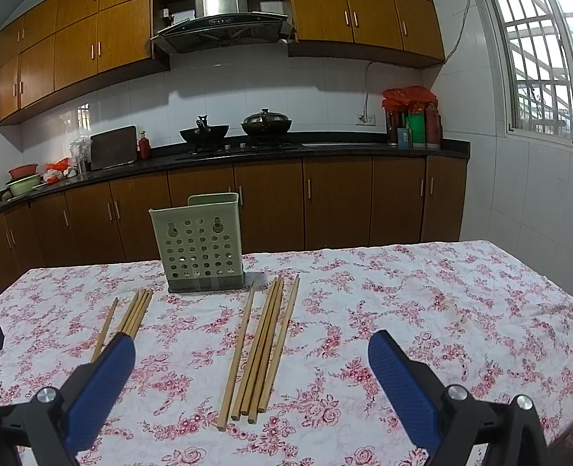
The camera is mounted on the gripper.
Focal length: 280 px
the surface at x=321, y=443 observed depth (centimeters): 19.1
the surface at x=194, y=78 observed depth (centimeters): 179.9
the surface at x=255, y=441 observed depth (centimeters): 19.3
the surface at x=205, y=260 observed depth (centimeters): 42.2
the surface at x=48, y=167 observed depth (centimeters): 171.2
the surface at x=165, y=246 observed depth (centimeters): 40.4
